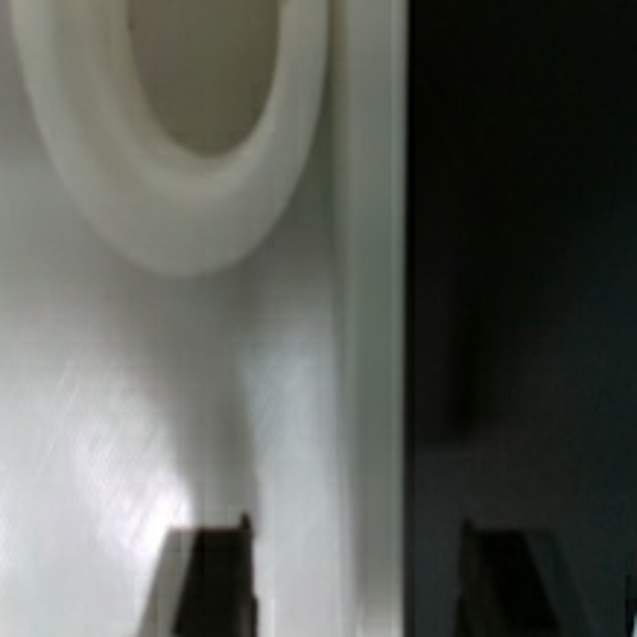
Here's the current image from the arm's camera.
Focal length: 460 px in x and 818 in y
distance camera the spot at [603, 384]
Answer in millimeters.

Approx. 112 millimeters.

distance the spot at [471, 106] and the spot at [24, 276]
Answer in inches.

Approx. 3.8 inches.

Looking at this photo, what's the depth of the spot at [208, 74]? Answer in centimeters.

Approx. 9.2 centimeters.

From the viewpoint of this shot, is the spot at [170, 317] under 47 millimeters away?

No.

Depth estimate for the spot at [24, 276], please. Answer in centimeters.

Approx. 9.7 centimeters.

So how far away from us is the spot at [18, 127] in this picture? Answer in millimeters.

Approx. 92 millimeters.

